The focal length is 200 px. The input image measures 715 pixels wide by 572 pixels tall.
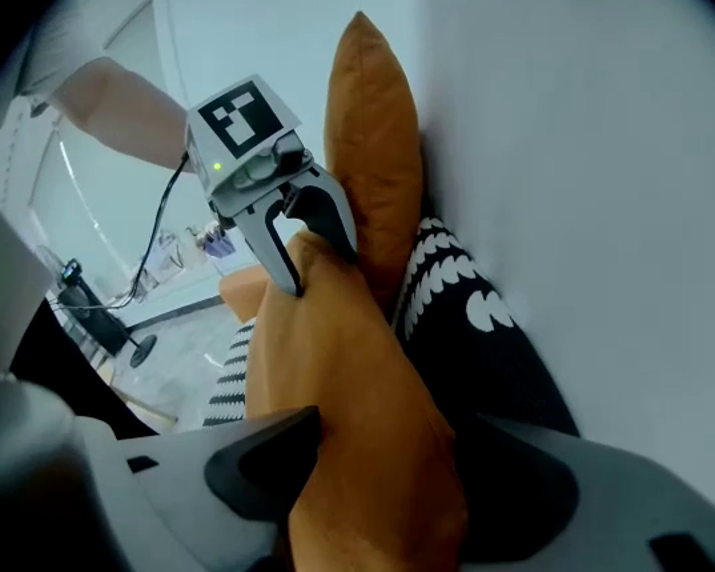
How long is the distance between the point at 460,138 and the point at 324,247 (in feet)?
0.678

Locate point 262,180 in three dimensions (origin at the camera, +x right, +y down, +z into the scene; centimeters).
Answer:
(-8.6, -9.5, 16.7)

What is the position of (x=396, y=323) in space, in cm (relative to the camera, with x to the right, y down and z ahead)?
(6.5, 6.3, 32.9)

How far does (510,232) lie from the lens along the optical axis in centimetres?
14.2

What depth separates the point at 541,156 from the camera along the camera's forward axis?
3.50 inches

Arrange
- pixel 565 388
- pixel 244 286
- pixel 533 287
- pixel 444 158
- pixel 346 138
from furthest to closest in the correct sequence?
pixel 244 286 → pixel 444 158 → pixel 346 138 → pixel 533 287 → pixel 565 388

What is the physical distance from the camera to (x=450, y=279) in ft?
0.681

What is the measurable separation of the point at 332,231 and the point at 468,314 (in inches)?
6.79

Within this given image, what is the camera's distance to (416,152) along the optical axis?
0.230 meters

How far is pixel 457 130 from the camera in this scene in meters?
0.192

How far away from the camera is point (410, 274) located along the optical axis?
28.6 centimetres

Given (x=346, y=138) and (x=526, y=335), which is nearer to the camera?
(x=526, y=335)

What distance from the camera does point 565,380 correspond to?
0.273ft

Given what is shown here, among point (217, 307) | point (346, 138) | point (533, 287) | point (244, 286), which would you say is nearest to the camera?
point (533, 287)

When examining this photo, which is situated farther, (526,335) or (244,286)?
(244,286)

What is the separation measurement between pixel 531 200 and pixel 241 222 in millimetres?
232

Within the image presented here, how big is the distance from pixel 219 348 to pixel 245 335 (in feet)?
3.016

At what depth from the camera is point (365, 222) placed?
10.27 inches

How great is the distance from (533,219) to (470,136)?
0.124 metres

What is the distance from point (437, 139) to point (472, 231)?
0.532 ft

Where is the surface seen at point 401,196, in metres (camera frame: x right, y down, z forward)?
(0.054, -0.116, 0.247)

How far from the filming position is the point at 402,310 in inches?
11.88

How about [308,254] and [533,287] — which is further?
[308,254]
